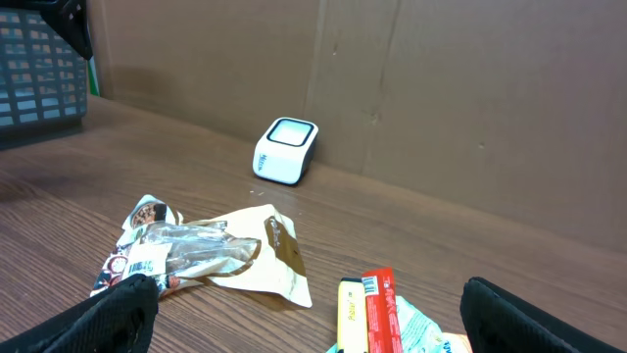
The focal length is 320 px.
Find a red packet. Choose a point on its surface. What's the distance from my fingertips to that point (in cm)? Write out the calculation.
Where the fingertips would meet: at (310, 292), depth ≈ 9.5 cm
Red packet: at (384, 329), depth ≈ 26.5 cm
Ahead = object depth - fingertip depth = 26.5 - 9.5 = 17.0 cm
Right of the fingertips ≈ 6.2 cm
Down from the fingertips ≈ 9.5 cm
Total distance = √(ahead² + right² + down²) = √(17.0² + 6.2² + 9.5²) = 20.4 cm
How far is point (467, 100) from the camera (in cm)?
53.2
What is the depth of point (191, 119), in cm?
81.5
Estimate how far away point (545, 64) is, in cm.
47.1
